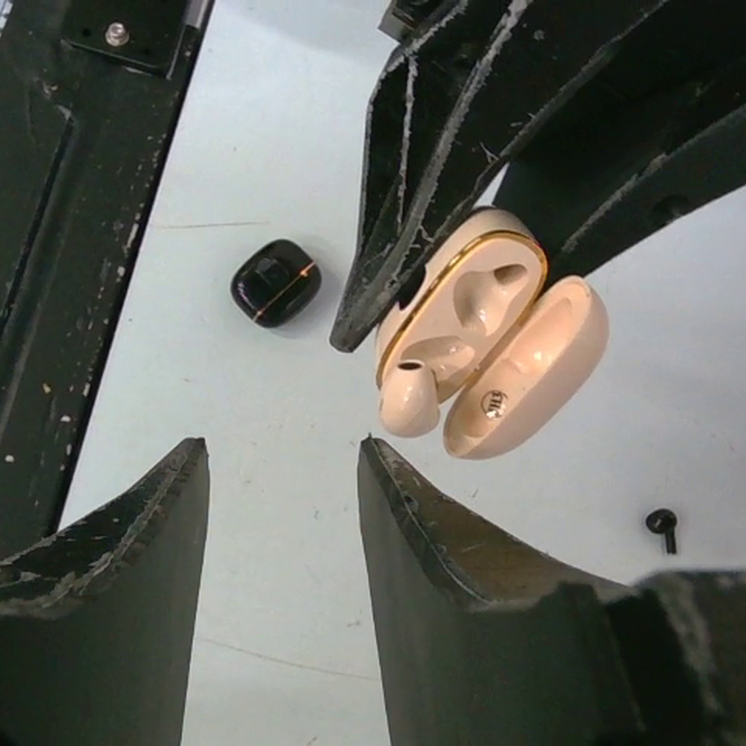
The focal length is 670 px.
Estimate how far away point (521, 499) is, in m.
0.427
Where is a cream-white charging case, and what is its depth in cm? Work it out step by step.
Position in the image: (496, 342)
Endpoints: (401, 435), (545, 279)
Span in the image = √((545 - 401)² + (435 - 279)²) = 212 px
Physical span ≈ 4.9 cm
Depth = focal length · physical span / span in the image = 670 · 4.9 / 212 = 15.5 cm
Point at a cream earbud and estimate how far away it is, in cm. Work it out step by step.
Position in the image: (409, 397)
Endpoints: (409, 361), (409, 437)
Span in the image = 437 - 361 = 76 px
Physical span ≈ 1.9 cm
Depth = focal length · physical span / span in the image = 670 · 1.9 / 76 = 16.8 cm
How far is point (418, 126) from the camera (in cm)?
17.5
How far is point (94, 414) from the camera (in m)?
0.399
